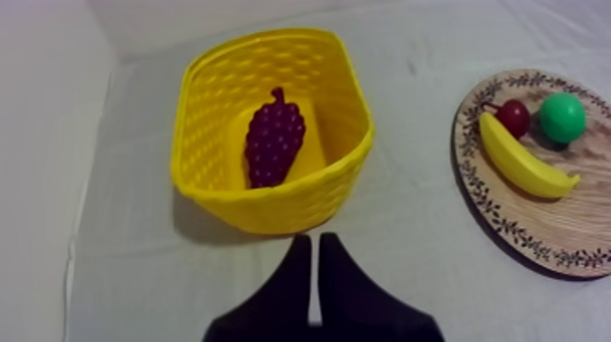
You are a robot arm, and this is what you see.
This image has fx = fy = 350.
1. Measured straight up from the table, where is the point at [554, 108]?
approximately 54 mm
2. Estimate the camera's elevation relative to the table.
approximately 354 mm
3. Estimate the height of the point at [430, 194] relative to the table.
approximately 0 mm
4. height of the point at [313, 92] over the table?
approximately 18 mm
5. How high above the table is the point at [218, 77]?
approximately 74 mm
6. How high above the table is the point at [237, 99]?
approximately 29 mm
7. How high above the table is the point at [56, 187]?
approximately 54 mm
